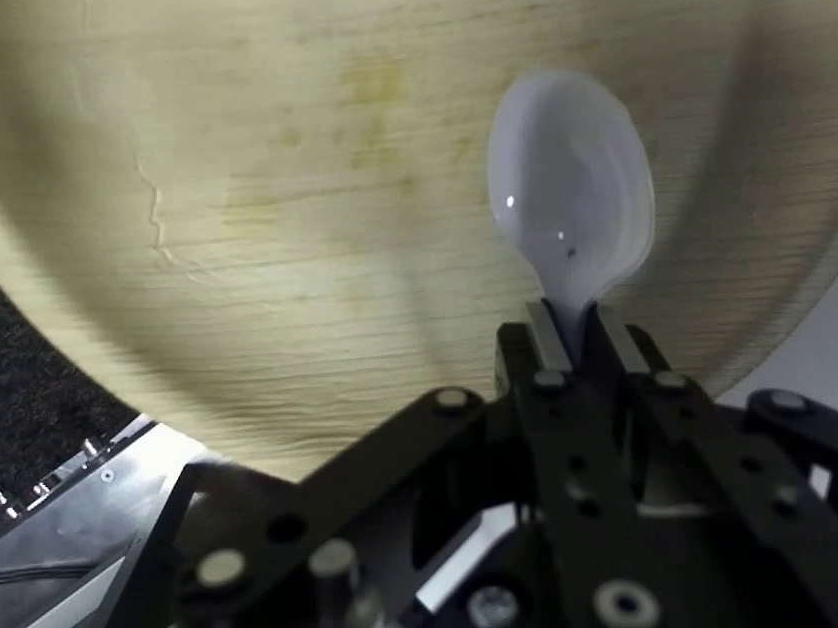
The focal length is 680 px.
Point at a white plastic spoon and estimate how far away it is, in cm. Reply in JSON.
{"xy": [572, 187], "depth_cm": 16.6}
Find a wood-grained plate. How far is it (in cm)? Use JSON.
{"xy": [205, 157], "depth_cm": 17.8}
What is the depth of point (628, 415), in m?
0.129
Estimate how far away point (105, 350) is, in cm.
15.6
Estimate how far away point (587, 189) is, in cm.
16.5
